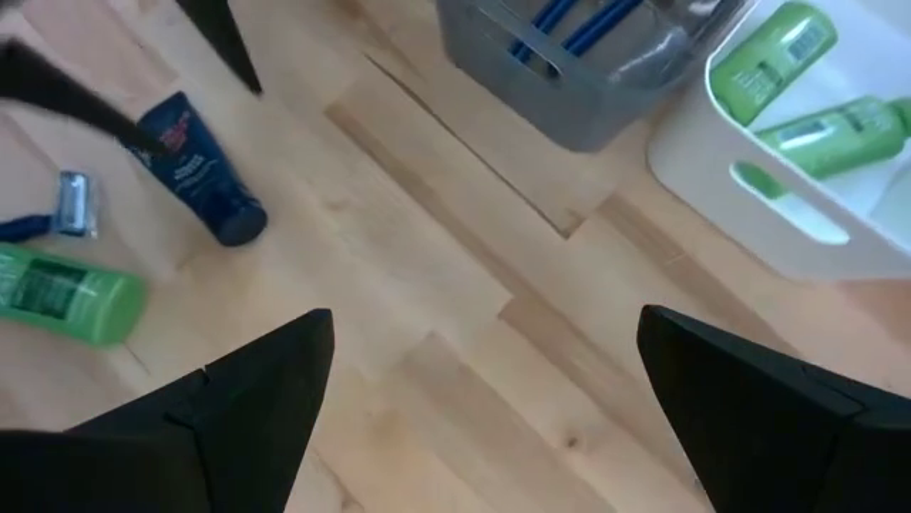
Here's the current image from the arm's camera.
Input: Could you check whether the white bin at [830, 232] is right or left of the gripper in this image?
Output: right
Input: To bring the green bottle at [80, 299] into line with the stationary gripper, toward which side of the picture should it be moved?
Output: right
